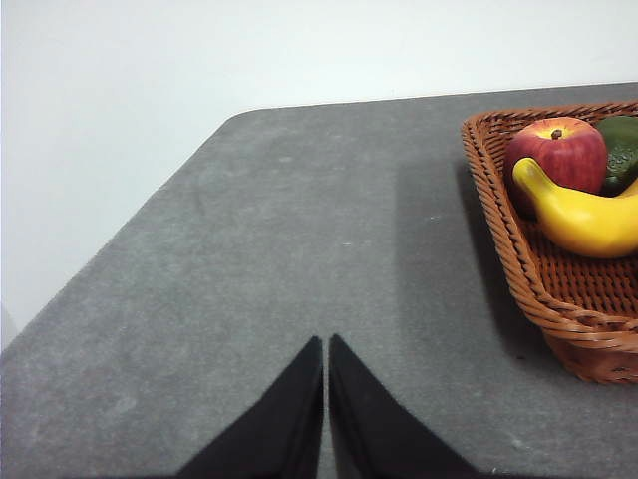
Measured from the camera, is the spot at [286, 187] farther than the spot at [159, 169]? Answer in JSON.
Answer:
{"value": false}
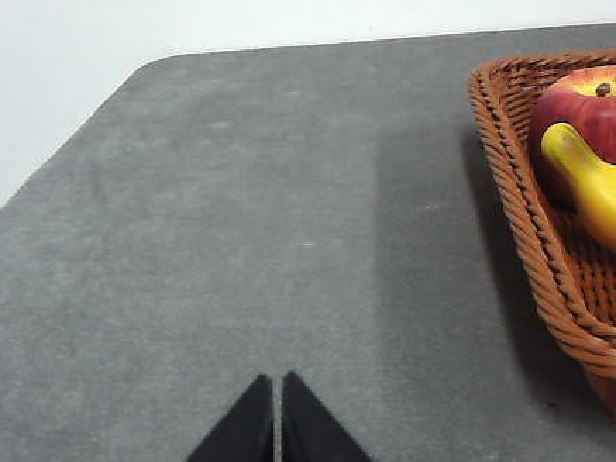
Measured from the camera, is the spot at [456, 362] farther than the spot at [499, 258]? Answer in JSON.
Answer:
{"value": false}
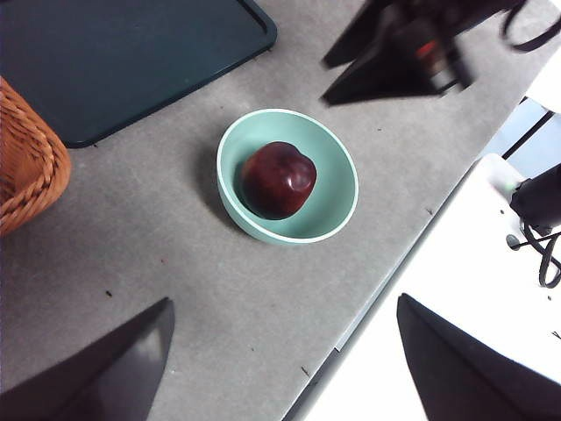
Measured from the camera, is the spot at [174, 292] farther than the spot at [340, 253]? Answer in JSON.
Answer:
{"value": false}
